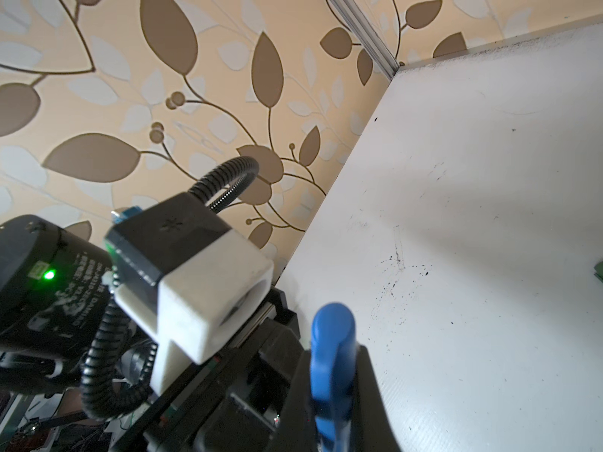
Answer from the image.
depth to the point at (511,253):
30 centimetres
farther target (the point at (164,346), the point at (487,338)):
The point at (487,338)
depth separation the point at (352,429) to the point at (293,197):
71 centimetres
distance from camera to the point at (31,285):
13 centimetres
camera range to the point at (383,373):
38 centimetres
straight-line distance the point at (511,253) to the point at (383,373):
24 centimetres
